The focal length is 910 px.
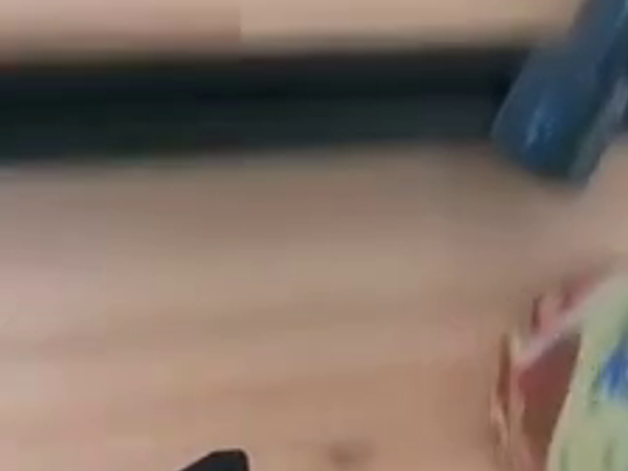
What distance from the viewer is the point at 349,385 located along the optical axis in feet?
0.657

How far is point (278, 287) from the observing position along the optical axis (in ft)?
0.657

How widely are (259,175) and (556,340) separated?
72mm

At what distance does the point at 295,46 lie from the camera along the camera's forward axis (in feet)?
0.630

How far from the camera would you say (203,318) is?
0.655 ft

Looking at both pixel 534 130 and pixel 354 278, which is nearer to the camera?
pixel 534 130

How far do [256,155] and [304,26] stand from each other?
28 mm

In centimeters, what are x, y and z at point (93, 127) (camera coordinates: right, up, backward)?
(-4.2, 2.1, -19.3)

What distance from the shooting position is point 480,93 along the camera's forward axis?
0.192m

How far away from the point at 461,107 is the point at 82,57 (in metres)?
0.076

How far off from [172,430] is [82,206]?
0.165 ft

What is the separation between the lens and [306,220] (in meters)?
0.201

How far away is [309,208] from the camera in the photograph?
0.659 ft

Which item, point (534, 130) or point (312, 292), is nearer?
point (534, 130)

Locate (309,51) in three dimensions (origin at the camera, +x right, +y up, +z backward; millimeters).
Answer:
(0, 37, -192)

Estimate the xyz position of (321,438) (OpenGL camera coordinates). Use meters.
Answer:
(0.002, -0.045, -0.200)

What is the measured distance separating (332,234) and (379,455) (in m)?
0.050

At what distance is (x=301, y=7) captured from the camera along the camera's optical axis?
0.630 ft

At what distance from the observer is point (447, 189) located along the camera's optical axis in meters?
0.202
